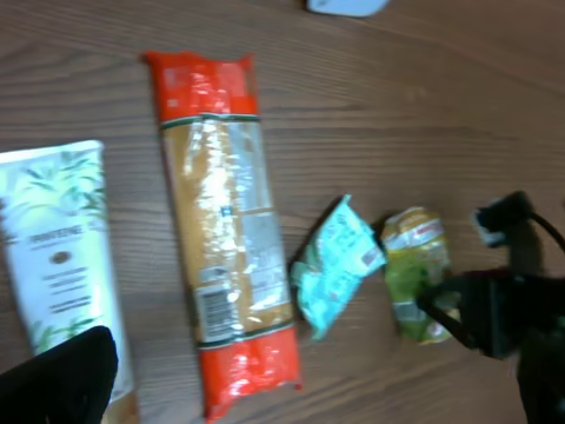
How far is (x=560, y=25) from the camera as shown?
1.868ft

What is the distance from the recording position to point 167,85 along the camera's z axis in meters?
0.315

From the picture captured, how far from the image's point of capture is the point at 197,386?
328mm

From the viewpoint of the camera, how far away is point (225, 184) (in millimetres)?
316

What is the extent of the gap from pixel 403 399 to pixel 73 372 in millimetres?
404

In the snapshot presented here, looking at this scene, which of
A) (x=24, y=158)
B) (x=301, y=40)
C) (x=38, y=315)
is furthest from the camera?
(x=301, y=40)

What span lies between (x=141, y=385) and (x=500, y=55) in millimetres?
582

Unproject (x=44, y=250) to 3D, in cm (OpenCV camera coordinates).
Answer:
(-16.4, 2.6, 27.5)

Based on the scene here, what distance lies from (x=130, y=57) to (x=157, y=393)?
279 mm

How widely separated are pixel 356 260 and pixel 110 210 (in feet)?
0.723

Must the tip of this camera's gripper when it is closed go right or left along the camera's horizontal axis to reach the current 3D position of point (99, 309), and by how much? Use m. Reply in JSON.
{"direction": "left", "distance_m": 0.134}

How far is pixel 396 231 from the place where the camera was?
1.278ft

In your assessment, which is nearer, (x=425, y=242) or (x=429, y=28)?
(x=425, y=242)

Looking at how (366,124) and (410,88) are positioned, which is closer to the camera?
(366,124)

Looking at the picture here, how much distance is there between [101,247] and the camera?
0.290 meters

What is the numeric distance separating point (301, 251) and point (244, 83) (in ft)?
0.536

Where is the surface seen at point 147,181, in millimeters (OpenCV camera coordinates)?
(-111, -25, 326)

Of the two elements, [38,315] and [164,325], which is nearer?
[38,315]

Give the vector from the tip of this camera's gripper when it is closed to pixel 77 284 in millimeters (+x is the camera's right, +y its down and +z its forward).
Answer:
(-148, 16, 179)

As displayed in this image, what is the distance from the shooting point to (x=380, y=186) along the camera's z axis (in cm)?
41.5

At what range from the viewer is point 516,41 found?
524mm

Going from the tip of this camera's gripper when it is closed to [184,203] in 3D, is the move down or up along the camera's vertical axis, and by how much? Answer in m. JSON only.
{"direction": "up", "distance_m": 0.041}

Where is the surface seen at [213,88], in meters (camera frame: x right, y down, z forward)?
(-0.056, -0.101, 0.318)

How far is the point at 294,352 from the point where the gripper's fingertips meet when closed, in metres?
0.256

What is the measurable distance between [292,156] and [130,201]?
153 mm

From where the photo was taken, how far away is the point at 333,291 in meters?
0.351

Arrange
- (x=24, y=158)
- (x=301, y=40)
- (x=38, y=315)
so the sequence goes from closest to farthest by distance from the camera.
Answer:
(x=38, y=315), (x=24, y=158), (x=301, y=40)
